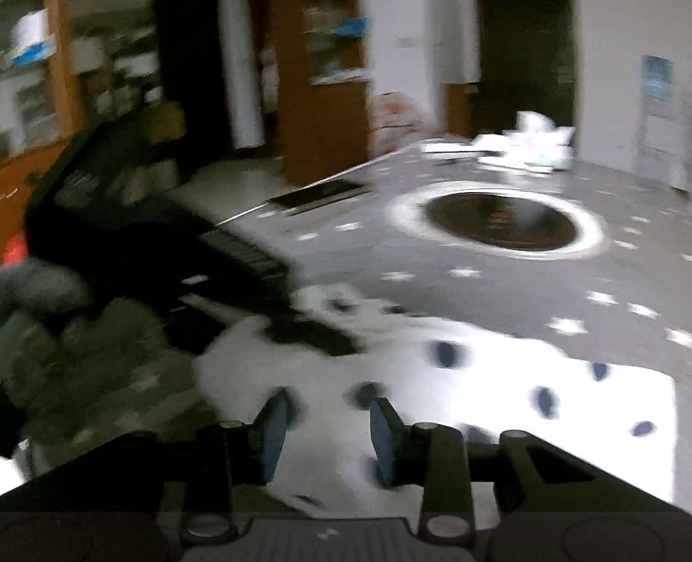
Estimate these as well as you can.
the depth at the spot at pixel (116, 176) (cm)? ~18.1 cm
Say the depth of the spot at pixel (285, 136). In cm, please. ~309.4 cm
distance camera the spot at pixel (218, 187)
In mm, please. ~3443 mm
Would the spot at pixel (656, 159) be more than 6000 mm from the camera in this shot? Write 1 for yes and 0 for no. 0
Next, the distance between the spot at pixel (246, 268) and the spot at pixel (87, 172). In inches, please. ~3.8 in
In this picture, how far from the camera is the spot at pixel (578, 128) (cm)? ~329.9 cm
